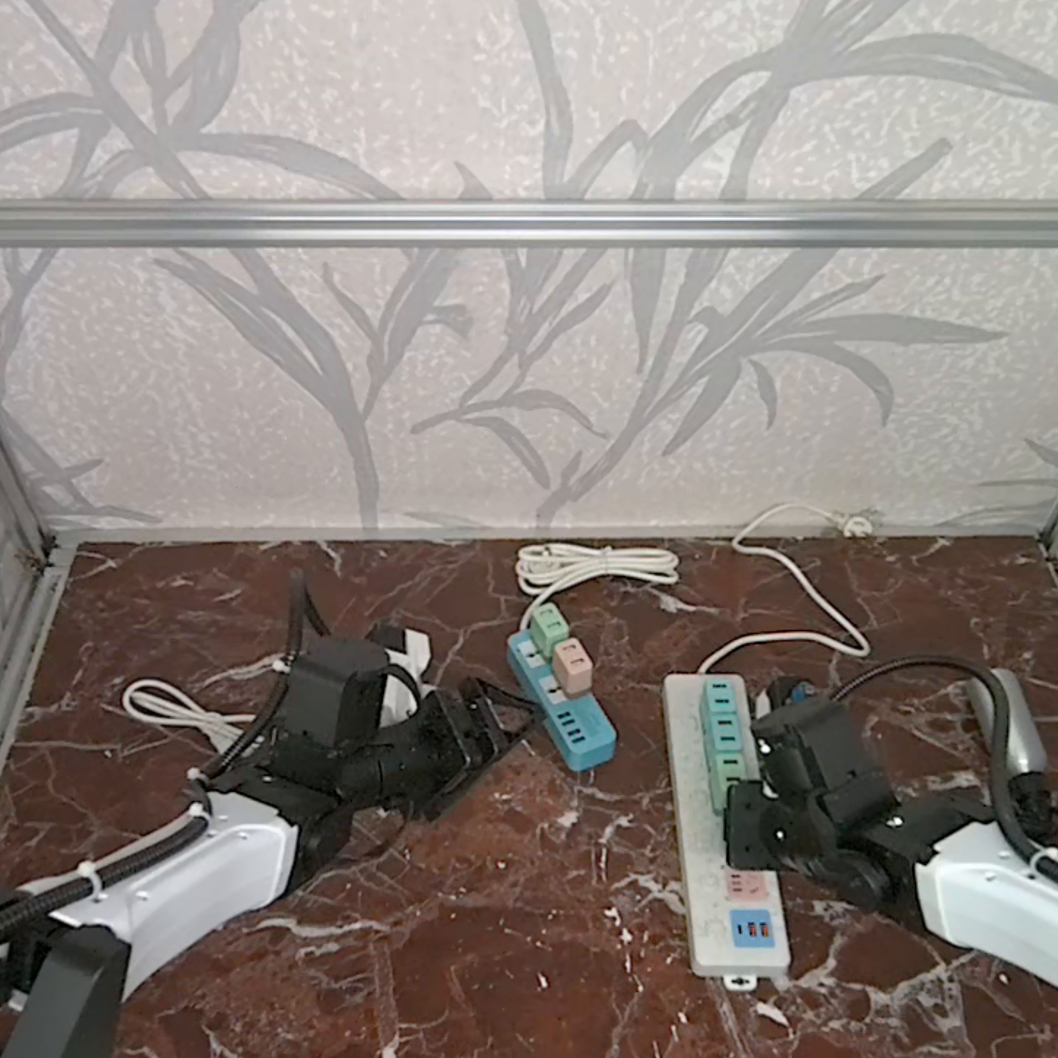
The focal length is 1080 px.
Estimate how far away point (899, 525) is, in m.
1.29
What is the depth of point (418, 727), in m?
0.81
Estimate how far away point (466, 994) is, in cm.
91.0
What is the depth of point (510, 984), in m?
0.92
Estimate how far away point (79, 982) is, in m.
0.46
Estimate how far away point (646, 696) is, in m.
1.11
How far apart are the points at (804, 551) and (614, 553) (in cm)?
22.5
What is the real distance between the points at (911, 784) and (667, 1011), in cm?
34.1
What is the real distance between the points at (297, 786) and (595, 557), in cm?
56.9
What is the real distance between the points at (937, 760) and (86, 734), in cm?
85.0
